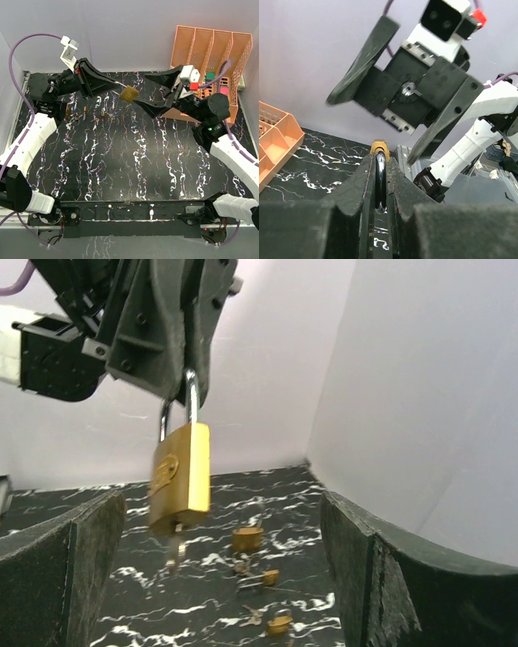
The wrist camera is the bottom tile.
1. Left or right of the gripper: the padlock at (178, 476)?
left
